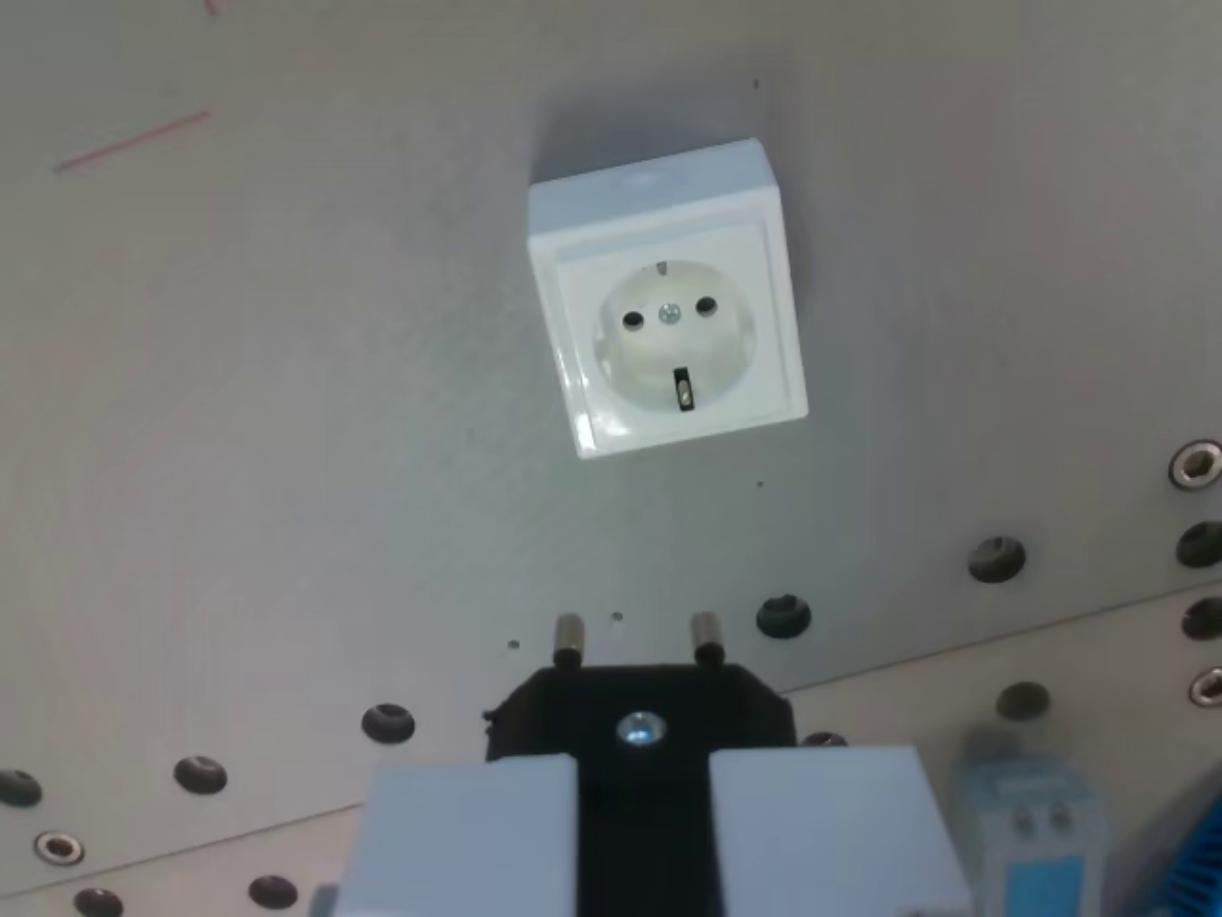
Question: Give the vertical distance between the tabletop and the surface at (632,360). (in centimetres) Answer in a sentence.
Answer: Measured up from the tabletop, the surface at (632,360) is at 3.7 centimeters.

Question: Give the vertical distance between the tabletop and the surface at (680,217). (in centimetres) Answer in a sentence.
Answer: Relative to the tabletop, the height of the surface at (680,217) is 4.7 centimeters.

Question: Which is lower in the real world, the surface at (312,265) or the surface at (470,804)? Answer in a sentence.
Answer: The one that's lower is the surface at (312,265).

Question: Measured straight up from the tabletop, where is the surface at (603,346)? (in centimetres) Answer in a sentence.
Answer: Measured up from the tabletop, the surface at (603,346) is at 4.5 centimeters.

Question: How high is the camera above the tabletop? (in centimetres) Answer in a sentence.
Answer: The camera is 31.4 centimeters above the tabletop.

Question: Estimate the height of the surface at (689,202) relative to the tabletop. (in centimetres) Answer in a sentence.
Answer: The surface at (689,202) is 4.4 centimeters above the tabletop.

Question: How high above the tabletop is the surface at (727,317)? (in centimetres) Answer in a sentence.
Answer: Measured up from the tabletop, the surface at (727,317) is at 3.6 centimeters.

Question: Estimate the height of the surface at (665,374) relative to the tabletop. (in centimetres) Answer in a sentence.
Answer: The surface at (665,374) is 3.6 centimeters above the tabletop.

